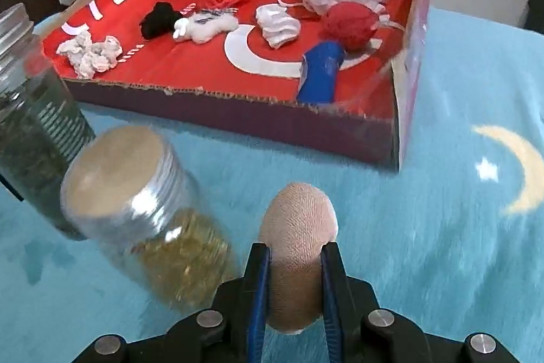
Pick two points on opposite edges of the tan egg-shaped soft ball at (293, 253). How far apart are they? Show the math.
True size ≈ 5.8 cm
Edges: (278, 331), (307, 183)
Size in the image = √((307 - 278)² + (331 - 183)²) = 151 px
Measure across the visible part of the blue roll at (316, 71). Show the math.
True size ≈ 2.3 cm
Edges: (302, 69), (337, 76)
Size in the image = √((337 - 302)² + (76 - 69)²) = 36 px
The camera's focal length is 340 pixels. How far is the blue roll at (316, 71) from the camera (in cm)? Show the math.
Depth = focal length · true size / size in the image = 340 · 2.3 / 36 = 21.7 cm
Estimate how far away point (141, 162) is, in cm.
8.9
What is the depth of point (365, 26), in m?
0.215
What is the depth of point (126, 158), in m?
0.091
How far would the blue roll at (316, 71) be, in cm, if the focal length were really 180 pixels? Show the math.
Depth = focal length · true size / size in the image = 180 · 2.3 / 36 = 11.5 cm
